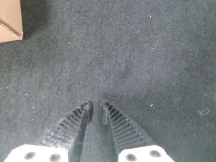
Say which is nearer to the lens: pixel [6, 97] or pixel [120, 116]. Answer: Pixel [120, 116].
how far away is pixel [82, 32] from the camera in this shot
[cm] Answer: 15.9cm.
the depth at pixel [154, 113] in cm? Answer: 14.8cm.
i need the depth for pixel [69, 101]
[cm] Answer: 15.3cm.
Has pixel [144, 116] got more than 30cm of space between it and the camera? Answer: No.
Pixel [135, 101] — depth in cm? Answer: 15.0cm.
